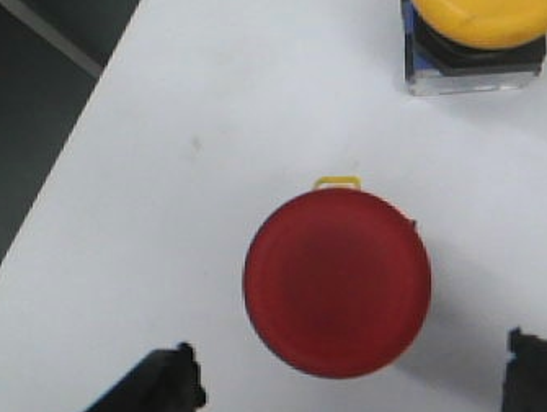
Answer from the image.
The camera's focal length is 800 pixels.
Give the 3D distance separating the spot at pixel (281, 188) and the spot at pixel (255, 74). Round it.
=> 4 cm
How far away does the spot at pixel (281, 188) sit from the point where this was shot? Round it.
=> 24 cm
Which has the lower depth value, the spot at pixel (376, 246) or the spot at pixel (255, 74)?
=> the spot at pixel (376, 246)
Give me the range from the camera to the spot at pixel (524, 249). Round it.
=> 23 cm
